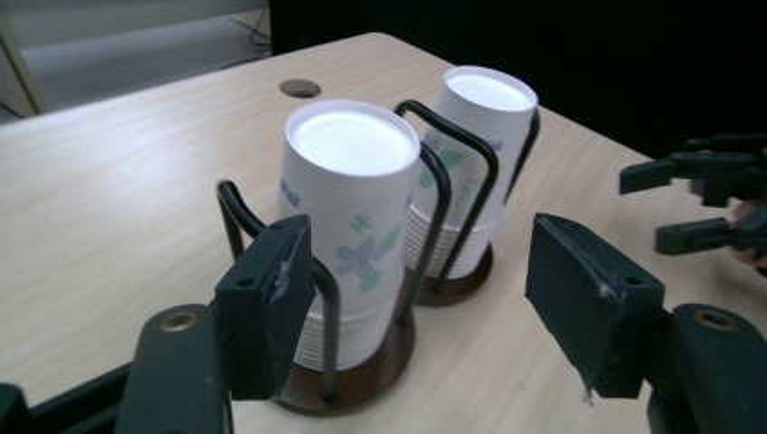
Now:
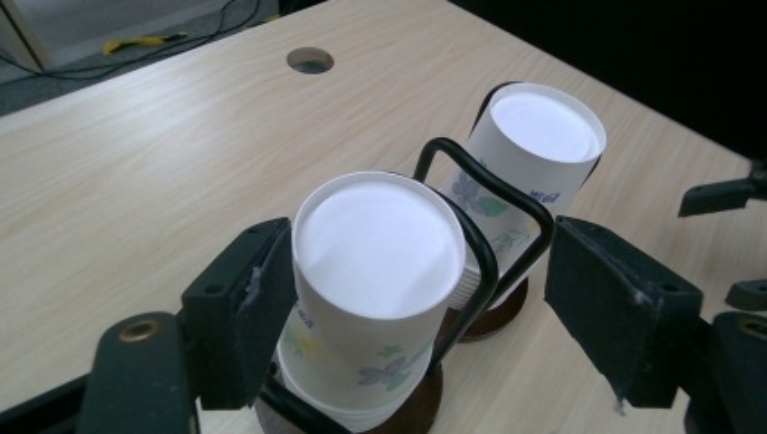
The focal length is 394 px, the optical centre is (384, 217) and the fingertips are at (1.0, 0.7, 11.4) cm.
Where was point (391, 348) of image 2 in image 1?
[361, 218]
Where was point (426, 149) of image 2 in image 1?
[397, 110]
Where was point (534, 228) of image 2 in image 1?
[484, 171]
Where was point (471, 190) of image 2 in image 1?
[434, 145]
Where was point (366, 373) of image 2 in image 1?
[341, 256]
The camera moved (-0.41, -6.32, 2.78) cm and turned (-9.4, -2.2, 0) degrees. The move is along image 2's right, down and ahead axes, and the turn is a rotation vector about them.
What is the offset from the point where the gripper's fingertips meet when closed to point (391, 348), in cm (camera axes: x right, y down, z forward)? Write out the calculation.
In image 1: (361, 218)
Lens distortion: small
Corrected for the turn = (361, 218) rotated by (9.4, 2.2, 0) degrees = (376, 153)
Shift in y = 153 - 348 = -195 px
Pixels from centre = 153 - 217 = -64 px
Depth = (focal length * move down - pixels from centre * move ahead) / shift = (394 * (-6.32) - (-64) * 2.78) / (-195) = (-2490.08 - (-177.92)) / (-195) = -2312.16 / (-195) = 11.9 cm
Right of the camera = (x - centre x) * depth / focal length = (391 - 384) * 11.9 / 394 = 0.2 cm
Down from the camera = (y - centre y) * depth / focal length = (348 - 217) * 11.9 / 394 = 4.0 cm
Offset = (right, down, depth) - fingertips = (0.2, 4.0, 11.9) - (1.0, 0.7, 11.4) = (-0.8, 3.3, 0.5) cm
Between the fingers? no
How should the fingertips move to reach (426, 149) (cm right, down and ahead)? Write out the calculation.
In image 1: (397, 110)
Lens distortion: small
Corrected for the turn = (397, 110) rotated by (9.4, 2.2, 0) degrees = (413, 36)
Shift in y = 36 - 149 = -113 px
Pixels from centre = 36 - 217 = -181 px
Depth = (focal length * move down - pixels from centre * move ahead) / shift = (394 * (-6.32) - (-181) * 2.78) / (-113) = (-2490.08 - (-503.18)) / (-113) = -1986.9 / (-113) = 17.6 cm
Right of the camera = (x - centre x) * depth / focal length = (426 - 384) * 17.6 / 394 = 1.9 cm
Down from the camera = (y - centre y) * depth / focal length = (149 - 217) * 17.6 / 394 = -3.0 cm
Offset = (right, down, depth) - fingertips = (1.9, -3.0, 17.6) - (1.0, 0.7, 11.4) = (0.9, -3.7, 6.2) cm
Between the fingers? no
